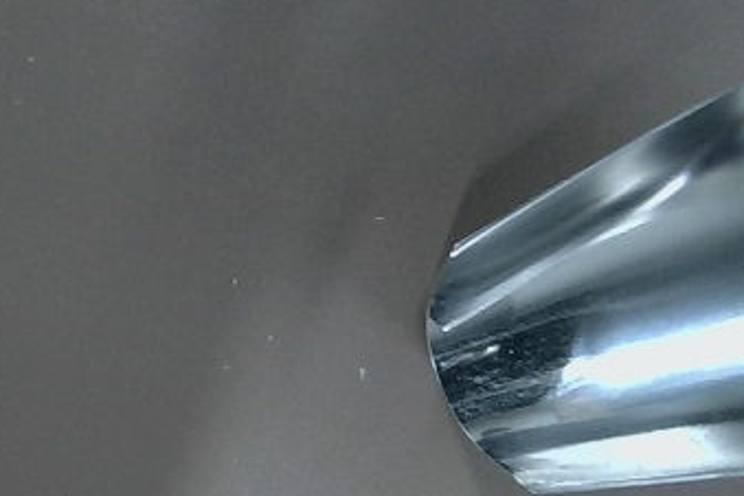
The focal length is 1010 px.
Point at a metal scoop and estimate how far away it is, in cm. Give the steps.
Location: (725, 339)
Opposite edges: (695, 109), (732, 476)
Apparent span = √((732 − 695)² + (476 − 109)²) = 369 px
True span ≈ 9.7 cm
Depth = focal length × true span ÷ apparent span = 1010 × 9.7 ÷ 369 = 26.6 cm
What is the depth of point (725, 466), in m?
0.27
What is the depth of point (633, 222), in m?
0.27
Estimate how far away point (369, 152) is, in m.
0.28
